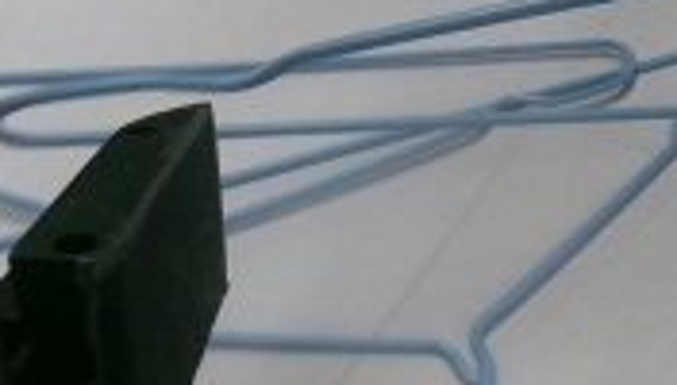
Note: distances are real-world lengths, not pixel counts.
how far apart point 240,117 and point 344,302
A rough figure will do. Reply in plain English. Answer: Straight line: 10 cm.
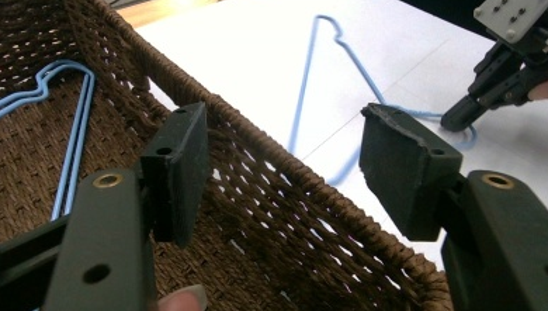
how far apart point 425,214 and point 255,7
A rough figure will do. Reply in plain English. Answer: Straight line: 48 cm.
